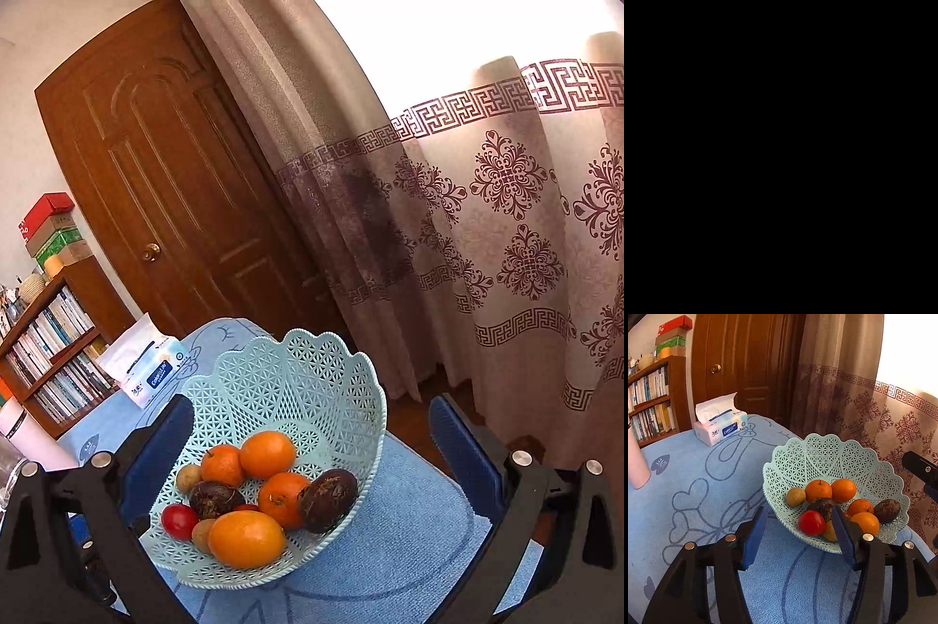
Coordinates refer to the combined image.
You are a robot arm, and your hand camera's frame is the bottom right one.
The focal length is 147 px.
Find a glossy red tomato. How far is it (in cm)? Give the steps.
Pixel: (811, 522)
Opposite edges: (797, 523), (825, 523)
Size in pixels = 825 − 797 = 28 px
Physical size ≈ 3.0 cm
Depth = focal length × physical size ÷ size in pixels = 147 × 3.0 ÷ 28 = 15.8 cm
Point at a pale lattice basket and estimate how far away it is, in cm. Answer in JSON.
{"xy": [824, 456], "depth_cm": 27.0}
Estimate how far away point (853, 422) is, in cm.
76.2
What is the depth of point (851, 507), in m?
0.185
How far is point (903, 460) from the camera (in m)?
0.119
